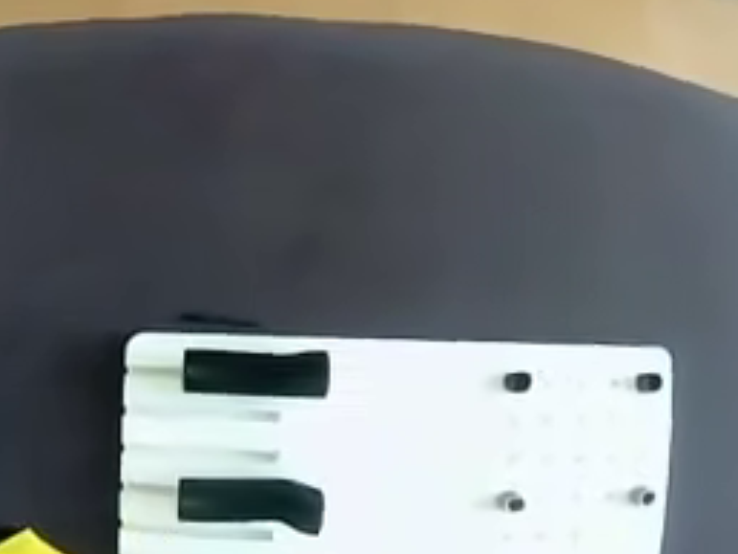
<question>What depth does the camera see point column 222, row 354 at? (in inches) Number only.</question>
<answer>10.7</answer>
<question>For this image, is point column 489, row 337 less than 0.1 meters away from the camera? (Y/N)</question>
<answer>N</answer>
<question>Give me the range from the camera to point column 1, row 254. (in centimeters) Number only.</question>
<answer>30.1</answer>
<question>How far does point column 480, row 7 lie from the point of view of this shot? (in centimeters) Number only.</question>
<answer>123.2</answer>
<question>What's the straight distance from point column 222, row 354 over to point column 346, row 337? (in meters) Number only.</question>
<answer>0.066</answer>
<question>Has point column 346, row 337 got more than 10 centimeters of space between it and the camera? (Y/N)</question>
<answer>Y</answer>
